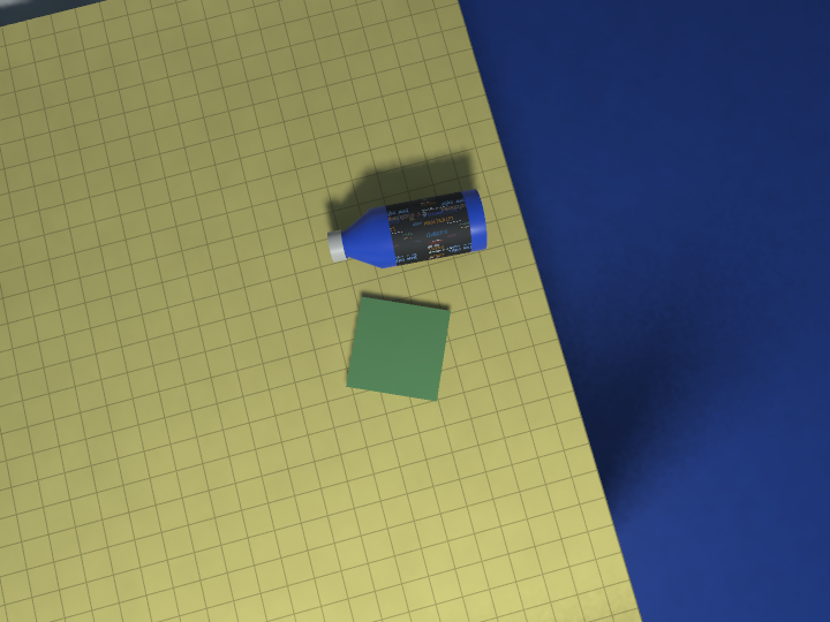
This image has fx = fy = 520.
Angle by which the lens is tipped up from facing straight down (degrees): 6
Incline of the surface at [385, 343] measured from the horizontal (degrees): 0
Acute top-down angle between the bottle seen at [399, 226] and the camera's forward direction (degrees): 81
